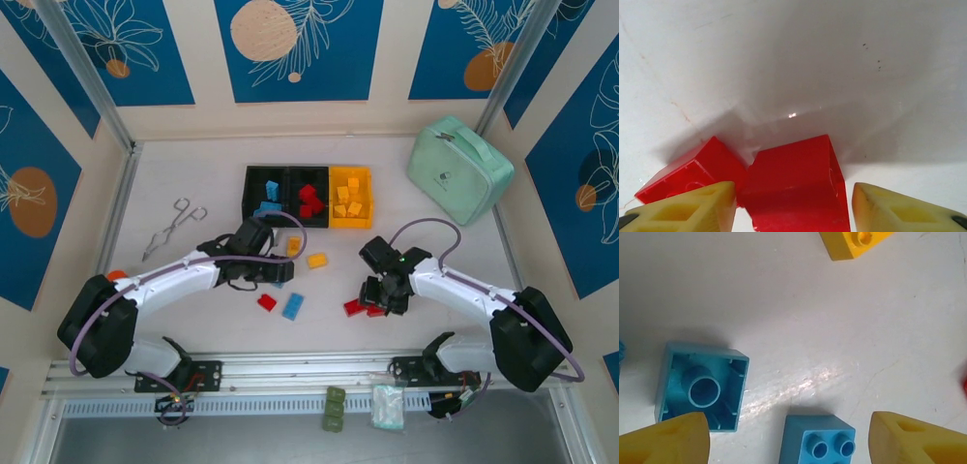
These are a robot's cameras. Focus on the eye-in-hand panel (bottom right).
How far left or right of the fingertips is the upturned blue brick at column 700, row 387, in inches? 1.4 inches left.
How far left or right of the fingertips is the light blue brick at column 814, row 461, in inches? 0.5 inches right.
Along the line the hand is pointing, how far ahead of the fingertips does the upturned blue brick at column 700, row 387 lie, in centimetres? 3.5 centimetres.
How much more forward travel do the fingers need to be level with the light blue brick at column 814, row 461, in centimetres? 3.9 centimetres.
